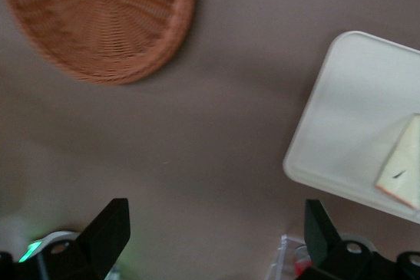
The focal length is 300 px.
fingertip approach offset of the sandwich at pixel (418,163):
30 centimetres
the sandwich at pixel (418,163) lateral offset from jaws:
Right by 30 centimetres
the cream tray at pixel (355,110) left-right relation to gripper:
Right
